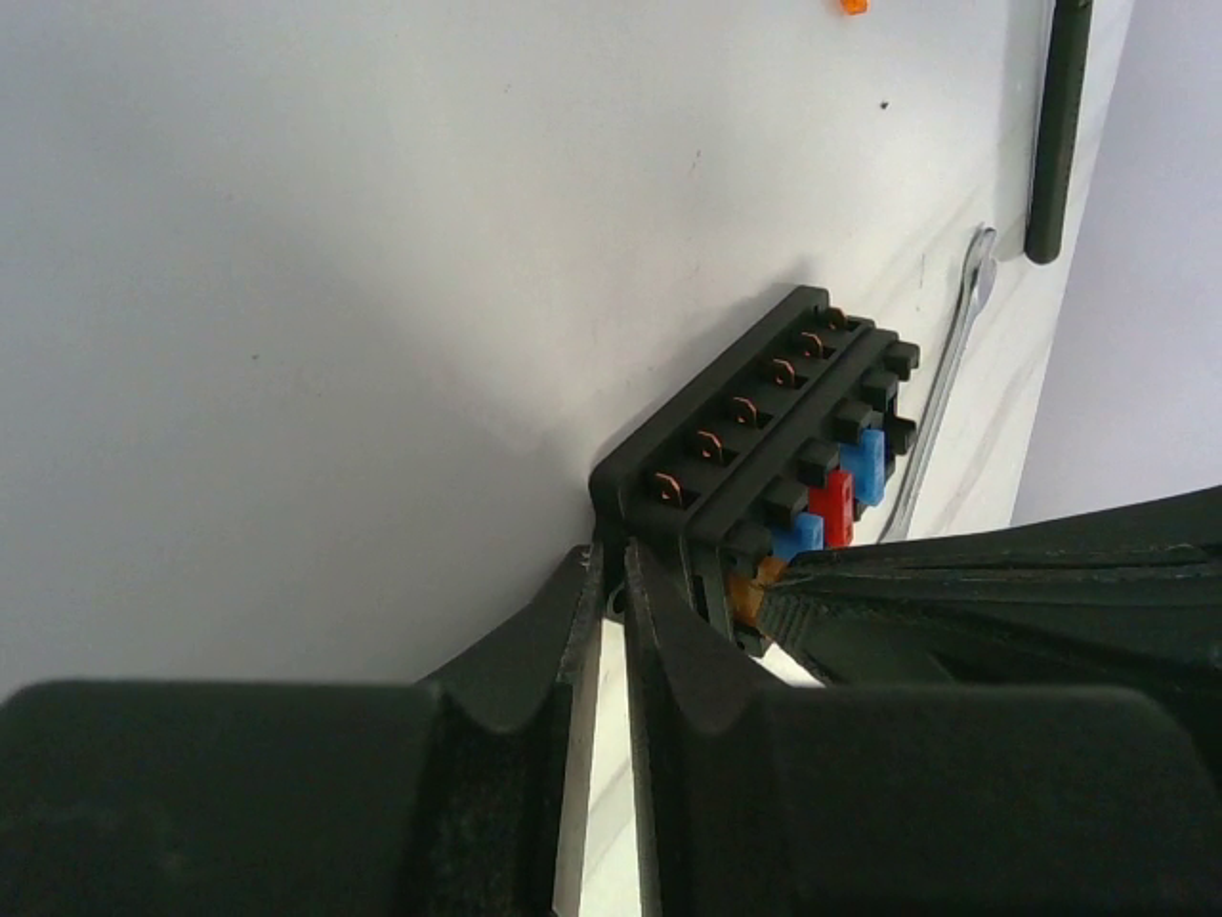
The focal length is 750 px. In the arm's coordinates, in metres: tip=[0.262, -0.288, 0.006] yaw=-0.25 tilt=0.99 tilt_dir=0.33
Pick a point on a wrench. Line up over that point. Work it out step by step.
Wrench: at (978, 266)
Where the gripper would land: (580, 551)
Error right in the picture ≈ 0.261 m
Error up in the picture ≈ 0.026 m
Picture right, in the arm's axes = (cos(yaw), sin(yaw)) = (cos(-0.25), sin(-0.25)) = (0.969, -0.247)
Picture up, in the arm's axes = (-sin(yaw), cos(yaw)) = (0.247, 0.969)
Move = error right * picture right + error up * picture up = 0.261 * (0.969, -0.247) + 0.026 * (0.247, 0.969) = (0.259, -0.039) m
New position = tip + move = (0.262, -0.288) + (0.259, -0.039) = (0.521, -0.327) m
Length of the move = sqrt(0.259^2 + (-0.039)^2) = 0.262 m
Lined up before moving (within 0.02 m)? 0.262 >= 0.02, so no
